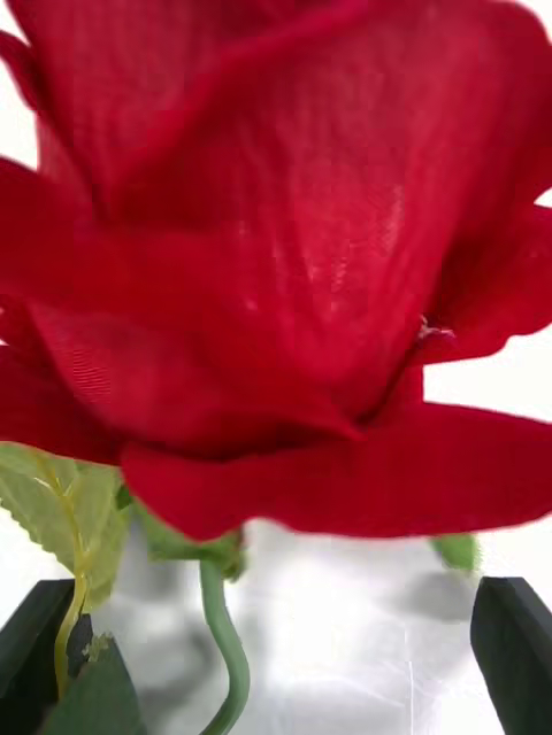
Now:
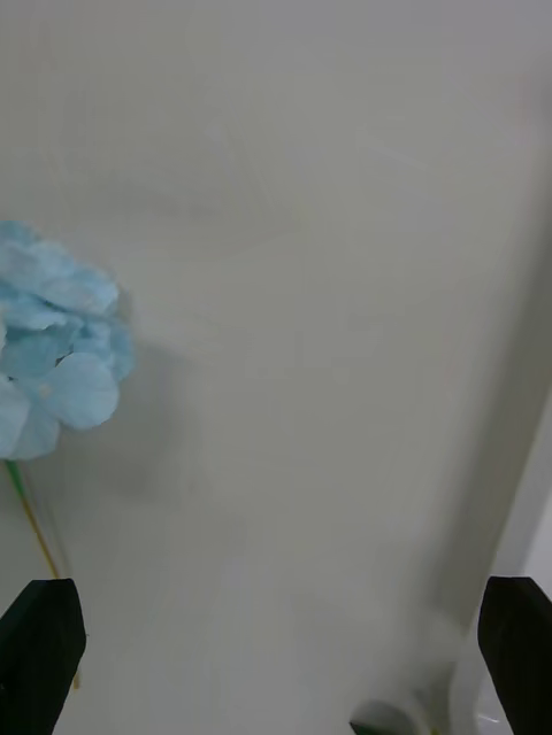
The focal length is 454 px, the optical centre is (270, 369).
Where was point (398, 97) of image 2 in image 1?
out of view
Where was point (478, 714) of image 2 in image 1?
out of view
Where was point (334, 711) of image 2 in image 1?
out of view
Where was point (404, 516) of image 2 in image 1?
out of view
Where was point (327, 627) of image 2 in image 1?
out of view
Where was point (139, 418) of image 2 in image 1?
out of view
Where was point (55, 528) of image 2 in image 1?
out of view
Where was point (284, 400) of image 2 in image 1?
out of view
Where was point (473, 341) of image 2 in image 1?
out of view
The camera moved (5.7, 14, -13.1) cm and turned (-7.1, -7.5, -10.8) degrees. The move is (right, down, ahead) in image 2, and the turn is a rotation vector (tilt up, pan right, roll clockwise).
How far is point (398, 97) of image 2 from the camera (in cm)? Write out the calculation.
Same point in image 1: out of view, so can't triangulate
Estimated depth ~ 22.3 cm
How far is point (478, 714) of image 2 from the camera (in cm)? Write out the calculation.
Same point in image 1: out of view, so can't triangulate
Estimated depth ~ 20.8 cm
